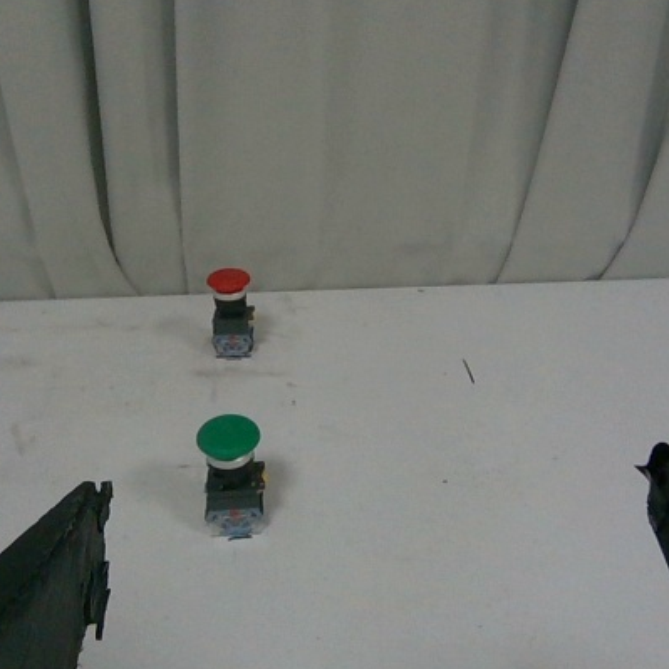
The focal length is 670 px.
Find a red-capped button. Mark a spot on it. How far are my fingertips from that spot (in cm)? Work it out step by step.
Where the fingertips would meet: at (350, 484), depth ≈ 10.0 cm
Red-capped button: at (227, 280), depth ≈ 57.8 cm
Forward = object depth − fingertip depth = 57.8 − 10.0 = 47.8 cm
Right of the fingertips ≈ -6.9 cm
Down from the fingertips ≈ -6.9 cm
Straight-line distance = √(forward² + right² + down²) = √(47.8² + (-6.9)² + (-6.9)²) = 48.8 cm
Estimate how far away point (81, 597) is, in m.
0.090
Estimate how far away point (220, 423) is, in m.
0.415
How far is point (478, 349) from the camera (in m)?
0.617
